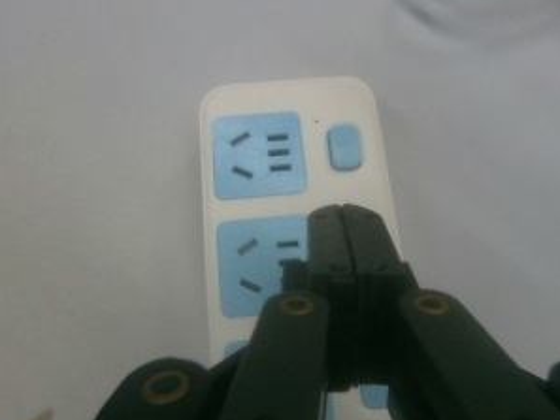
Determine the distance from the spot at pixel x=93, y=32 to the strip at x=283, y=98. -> ~4 inches
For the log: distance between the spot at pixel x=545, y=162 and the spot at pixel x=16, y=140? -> About 10 inches apart.
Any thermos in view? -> No.
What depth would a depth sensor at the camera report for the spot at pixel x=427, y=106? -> Roughly 8 inches.
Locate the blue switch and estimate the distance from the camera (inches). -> x=344, y=145, 6 inches
